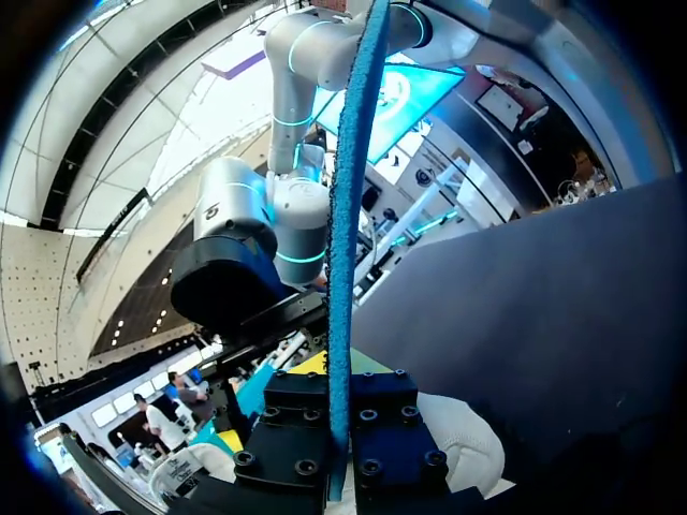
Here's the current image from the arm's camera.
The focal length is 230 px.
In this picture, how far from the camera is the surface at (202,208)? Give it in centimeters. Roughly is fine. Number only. 22
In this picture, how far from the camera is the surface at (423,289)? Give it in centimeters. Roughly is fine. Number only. 50
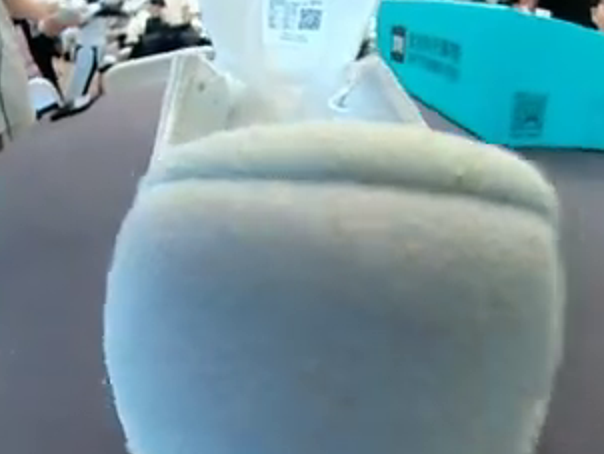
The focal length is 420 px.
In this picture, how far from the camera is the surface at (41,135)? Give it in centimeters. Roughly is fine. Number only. 61
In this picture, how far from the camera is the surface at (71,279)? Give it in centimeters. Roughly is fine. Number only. 23
